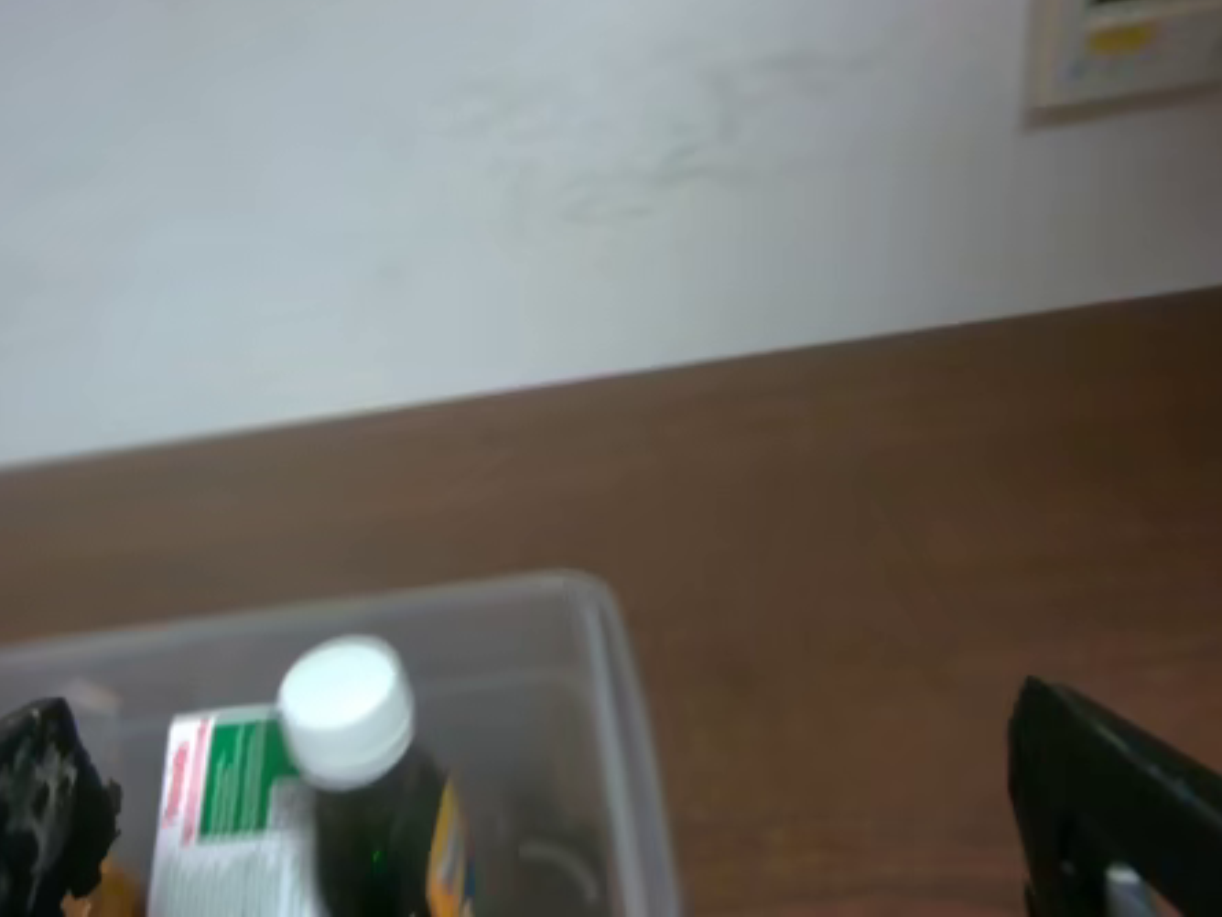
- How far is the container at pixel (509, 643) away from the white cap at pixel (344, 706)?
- 7.7 centimetres.
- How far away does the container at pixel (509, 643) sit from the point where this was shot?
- 27.7 centimetres.
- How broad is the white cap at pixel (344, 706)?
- 3.1 centimetres.
